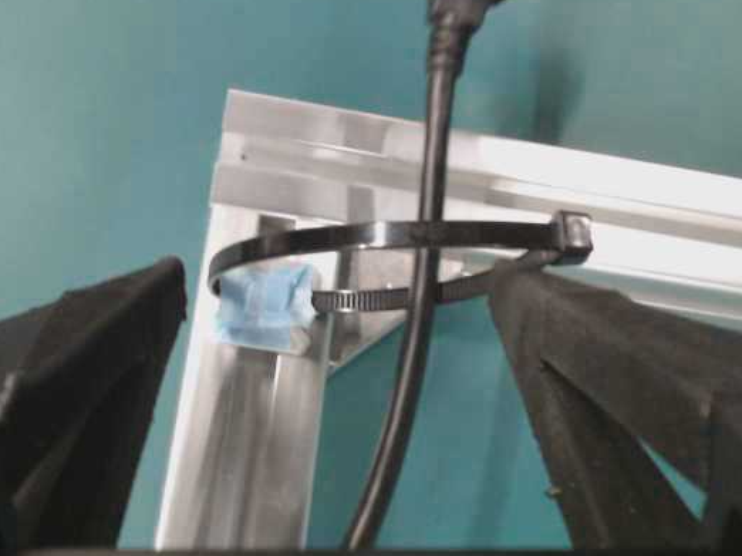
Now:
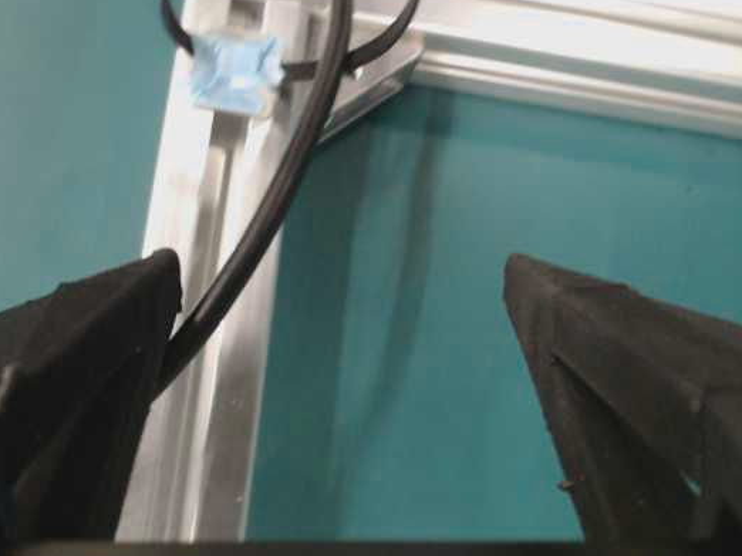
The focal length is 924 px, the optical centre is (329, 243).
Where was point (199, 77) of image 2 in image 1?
[225, 315]
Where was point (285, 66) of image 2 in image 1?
[316, 294]
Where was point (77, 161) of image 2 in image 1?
hidden
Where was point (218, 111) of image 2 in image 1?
[245, 348]
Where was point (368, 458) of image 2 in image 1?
out of view
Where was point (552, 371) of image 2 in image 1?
on the gripper
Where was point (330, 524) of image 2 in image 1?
out of view
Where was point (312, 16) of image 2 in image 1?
hidden
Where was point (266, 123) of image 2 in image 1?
[297, 359]
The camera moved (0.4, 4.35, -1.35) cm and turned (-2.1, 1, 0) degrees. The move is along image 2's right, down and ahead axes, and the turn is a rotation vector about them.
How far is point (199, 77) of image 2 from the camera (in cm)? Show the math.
Same point in image 1: (225, 315)
Lens distortion: small
With the camera's turn undone = (225, 315) rotated by (2.1, -1, 0) degrees = (209, 281)
Shift in y = 281 − 77 = 204 px
Pixels from centre = 281 − 243 = 38 px
Depth = (focal length × move down − pixels from centre × move ahead) / shift = (924 × 4.35 − 38 × (-1.35)) / 204 = (4019.4 − (-51.3)) / 204 = 4070.7 / 204 = 20.0 cm
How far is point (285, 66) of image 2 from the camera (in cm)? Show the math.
Same point in image 1: (316, 294)
Lens distortion: small
With the camera's turn undone = (316, 294) rotated by (2.1, -1, 0) degrees = (300, 260)
Shift in y = 260 − 66 = 194 px
Pixels from centre = 260 − 243 = 17 px
Depth = (focal length × move down − pixels from centre × move ahead) / shift = (924 × 4.35 − 17 × (-1.35)) / 194 = (4019.4 − (-22.95)) / 194 = 4042.35 / 194 = 20.8 cm
